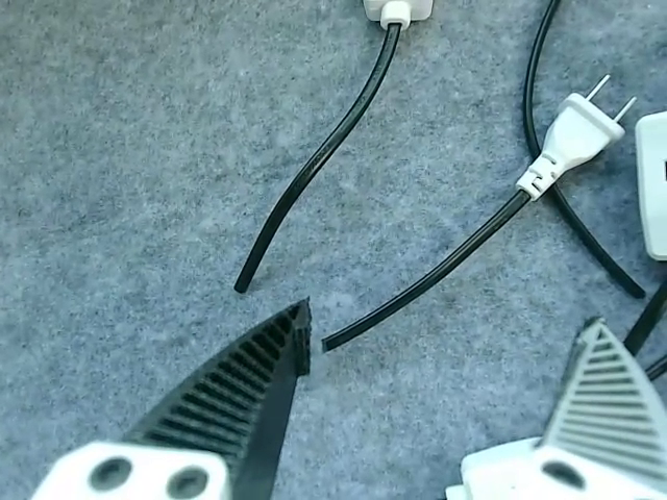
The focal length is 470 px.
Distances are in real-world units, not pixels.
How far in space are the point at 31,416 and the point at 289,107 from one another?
0.598ft

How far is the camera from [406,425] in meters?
0.18

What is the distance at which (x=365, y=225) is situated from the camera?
0.664 feet

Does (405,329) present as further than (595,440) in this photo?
Yes

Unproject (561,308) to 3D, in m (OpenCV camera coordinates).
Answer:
(0.087, 0.022, 0.180)

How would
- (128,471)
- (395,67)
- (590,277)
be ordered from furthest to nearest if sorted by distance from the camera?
(395,67), (590,277), (128,471)

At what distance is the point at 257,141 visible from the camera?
21.9cm

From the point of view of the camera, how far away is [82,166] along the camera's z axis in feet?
0.77

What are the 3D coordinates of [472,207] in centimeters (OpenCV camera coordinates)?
(5.8, -1.8, 19.5)

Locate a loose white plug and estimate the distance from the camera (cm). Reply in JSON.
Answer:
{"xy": [578, 130], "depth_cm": 17.8}

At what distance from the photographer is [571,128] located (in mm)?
179

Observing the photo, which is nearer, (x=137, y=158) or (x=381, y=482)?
(x=381, y=482)

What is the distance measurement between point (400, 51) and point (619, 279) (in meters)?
0.13

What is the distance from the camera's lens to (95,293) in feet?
0.72

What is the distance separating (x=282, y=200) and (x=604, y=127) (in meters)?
0.13

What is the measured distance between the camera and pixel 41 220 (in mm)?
231

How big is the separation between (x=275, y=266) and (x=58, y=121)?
14.0 centimetres

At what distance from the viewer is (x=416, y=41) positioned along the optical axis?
21.4 cm
